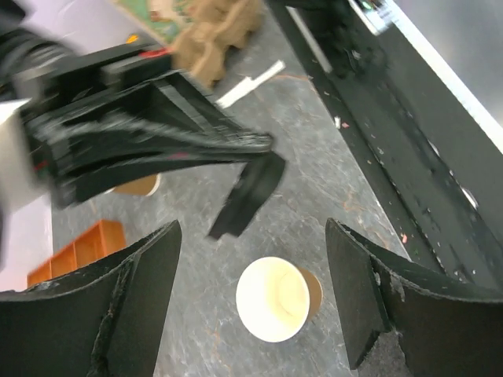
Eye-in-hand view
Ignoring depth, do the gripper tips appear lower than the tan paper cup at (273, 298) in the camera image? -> No
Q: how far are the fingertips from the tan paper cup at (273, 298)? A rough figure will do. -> Roughly 28 centimeters
